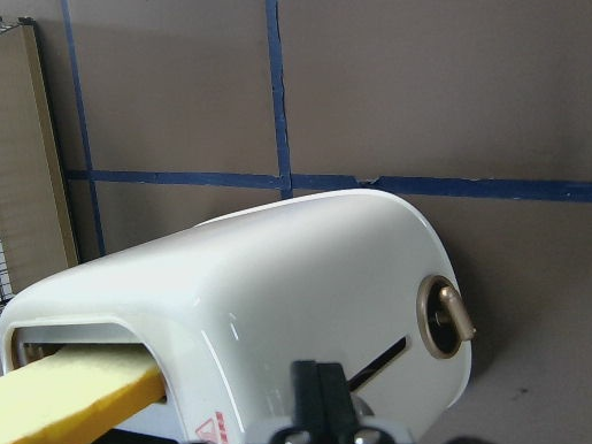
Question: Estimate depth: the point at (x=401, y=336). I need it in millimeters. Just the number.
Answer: 241

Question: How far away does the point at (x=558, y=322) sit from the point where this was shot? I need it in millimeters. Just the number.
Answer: 272

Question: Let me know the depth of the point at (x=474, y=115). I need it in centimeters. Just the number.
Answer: 27.3

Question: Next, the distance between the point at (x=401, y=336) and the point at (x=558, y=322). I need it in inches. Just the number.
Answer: 3.5

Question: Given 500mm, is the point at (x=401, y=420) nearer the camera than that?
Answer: Yes.

